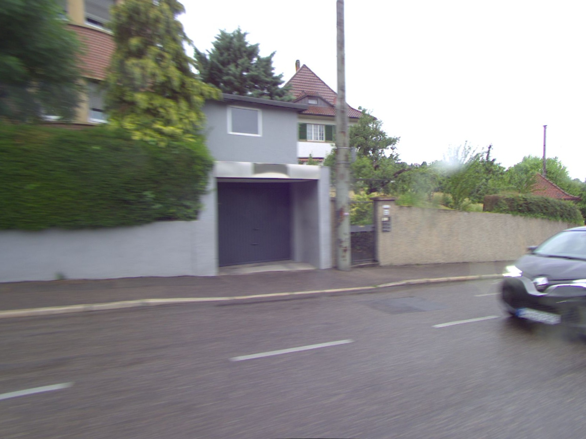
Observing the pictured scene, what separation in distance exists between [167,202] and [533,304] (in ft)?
23.3

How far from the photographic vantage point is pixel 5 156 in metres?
6.73

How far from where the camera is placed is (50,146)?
705cm

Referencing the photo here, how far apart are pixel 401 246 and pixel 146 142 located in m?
7.72

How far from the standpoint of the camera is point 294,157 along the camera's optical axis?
37.6 feet

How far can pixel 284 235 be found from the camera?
10.8m

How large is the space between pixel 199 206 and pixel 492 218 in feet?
35.9

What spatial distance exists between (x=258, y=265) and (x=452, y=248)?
712 cm

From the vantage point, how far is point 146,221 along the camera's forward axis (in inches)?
311

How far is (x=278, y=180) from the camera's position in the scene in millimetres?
10664

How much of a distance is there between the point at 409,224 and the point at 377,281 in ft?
11.7

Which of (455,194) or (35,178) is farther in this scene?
(455,194)

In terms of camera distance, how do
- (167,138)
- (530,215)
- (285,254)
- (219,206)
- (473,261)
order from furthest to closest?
(530,215) → (473,261) → (285,254) → (219,206) → (167,138)

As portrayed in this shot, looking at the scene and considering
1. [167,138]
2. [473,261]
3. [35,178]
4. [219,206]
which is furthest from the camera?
[473,261]

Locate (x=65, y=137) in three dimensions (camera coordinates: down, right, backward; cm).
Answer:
(-151, -434, -723)

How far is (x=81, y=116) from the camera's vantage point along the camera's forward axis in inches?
461

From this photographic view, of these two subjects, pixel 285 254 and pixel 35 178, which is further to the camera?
pixel 285 254

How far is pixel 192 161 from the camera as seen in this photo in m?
8.13

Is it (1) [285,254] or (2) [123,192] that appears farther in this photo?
(1) [285,254]

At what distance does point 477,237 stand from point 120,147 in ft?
38.8

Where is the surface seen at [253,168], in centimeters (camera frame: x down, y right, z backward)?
(-120, -95, -886)

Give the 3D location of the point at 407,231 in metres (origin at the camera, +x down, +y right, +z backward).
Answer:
(0.37, 3.65, -11.24)

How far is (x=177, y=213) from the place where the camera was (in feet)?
26.9
